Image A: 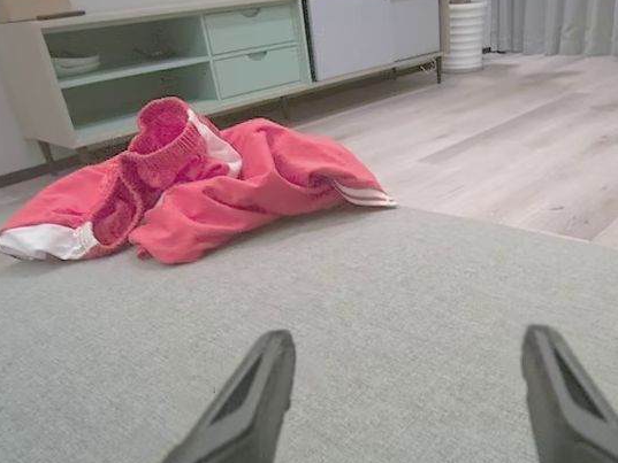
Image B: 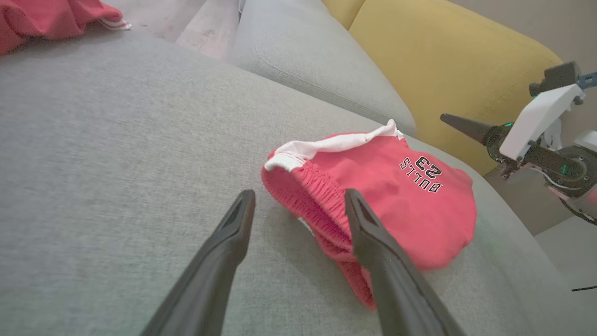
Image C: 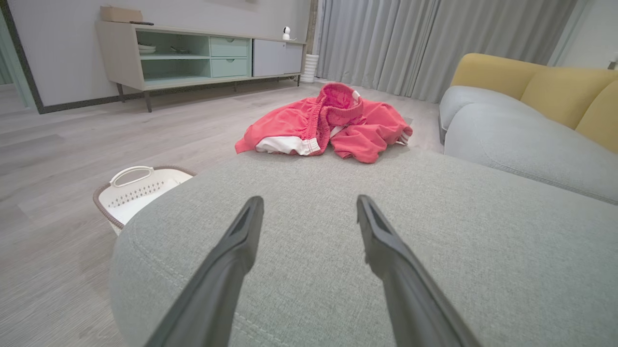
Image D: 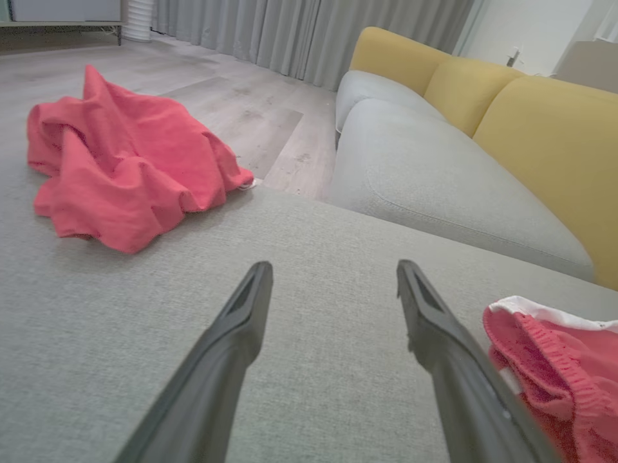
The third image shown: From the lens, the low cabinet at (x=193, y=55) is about 68in away.
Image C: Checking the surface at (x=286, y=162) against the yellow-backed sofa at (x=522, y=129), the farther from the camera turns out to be the yellow-backed sofa at (x=522, y=129).
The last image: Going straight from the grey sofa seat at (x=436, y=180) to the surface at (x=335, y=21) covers 126in.
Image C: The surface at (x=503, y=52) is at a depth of 111in.
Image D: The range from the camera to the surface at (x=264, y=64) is 137in.
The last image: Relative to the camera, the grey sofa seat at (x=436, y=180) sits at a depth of 26in.
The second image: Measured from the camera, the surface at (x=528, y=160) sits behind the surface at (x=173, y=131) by 2in.
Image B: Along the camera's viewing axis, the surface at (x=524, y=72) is 22in out.
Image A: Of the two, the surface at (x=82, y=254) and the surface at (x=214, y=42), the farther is the surface at (x=214, y=42).
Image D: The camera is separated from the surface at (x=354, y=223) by 15in.
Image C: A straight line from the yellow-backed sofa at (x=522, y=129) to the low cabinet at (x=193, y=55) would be 79in long.
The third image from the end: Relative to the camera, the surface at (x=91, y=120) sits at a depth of 6in.
